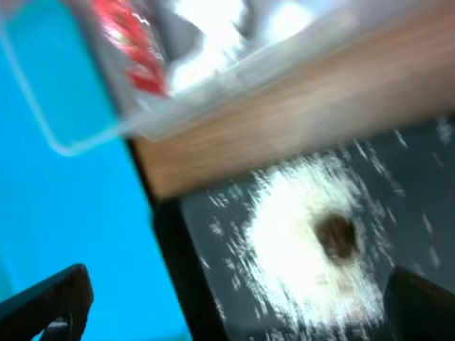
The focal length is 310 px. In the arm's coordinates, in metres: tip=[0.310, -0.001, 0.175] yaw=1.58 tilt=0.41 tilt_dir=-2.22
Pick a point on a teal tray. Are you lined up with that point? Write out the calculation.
Teal tray: at (22, 170)
Going straight down, the gripper lands at: (306, 175)
Offset right in the picture ~ -0.355 m
Offset up in the picture ~ -0.021 m
Picture right, in the arm's axes = (cos(yaw), sin(yaw)) = (cos(1.58), sin(1.58)) = (-0.009, 1.000)
Picture up, in the arm's axes = (-sin(yaw), cos(yaw)) = (-1.000, -0.009)
Move = offset right * picture right + offset up * picture up = -0.355 * (-0.009, 1.000) + (-0.021) * (-1.000, -0.009) = (0.024, -0.355) m
Goal = tip + move = (0.310, -0.001) + (0.024, -0.355) = (0.334, -0.356) m
Length of the move = sqrt(0.024**2 + (-0.355)**2) = 0.356 m
Lined up (within 0.02 m)? 0.356 >= 0.02, so no
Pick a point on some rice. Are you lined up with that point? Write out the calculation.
Rice: at (315, 238)
Going straight down, the gripper lands at: (306, 175)
Offset right in the picture ~ 0.010 m
Offset up in the picture ~ -0.054 m
Picture right, in the arm's axes = (cos(yaw), sin(yaw)) = (cos(1.58), sin(1.58)) = (-0.009, 1.000)
Picture up, in the arm's axes = (-sin(yaw), cos(yaw)) = (-1.000, -0.009)
Move = offset right * picture right + offset up * picture up = 0.010 * (-0.009, 1.000) + (-0.054) * (-1.000, -0.009) = (0.054, 0.010) m
Goal = tip + move = (0.310, -0.001) + (0.054, 0.010) = (0.364, 0.009) m
Length of the move = sqrt(0.054**2 + 0.010**2) = 0.055 m
Lined up (within 0.02 m)? 0.055 >= 0.02, so no
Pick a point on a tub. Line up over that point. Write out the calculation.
Tub: at (221, 66)
Going straight down, the gripper lands at: (306, 175)
Offset right in the picture ~ -0.068 m
Offset up in the picture ~ 0.088 m
Picture right, in the arm's axes = (cos(yaw), sin(yaw)) = (cos(1.58), sin(1.58)) = (-0.009, 1.000)
Picture up, in the arm's axes = (-sin(yaw), cos(yaw)) = (-1.000, -0.009)
Move = offset right * picture right + offset up * picture up = -0.068 * (-0.009, 1.000) + 0.088 * (-1.000, -0.009) = (-0.087, -0.069) m
Goal = tip + move = (0.310, -0.001) + (-0.087, -0.069) = (0.223, -0.070) m
Length of the move = sqrt((-0.087)**2 + (-0.069)**2) = 0.111 m
Lined up already (within 0.02 m)? 0.111 >= 0.02, so no
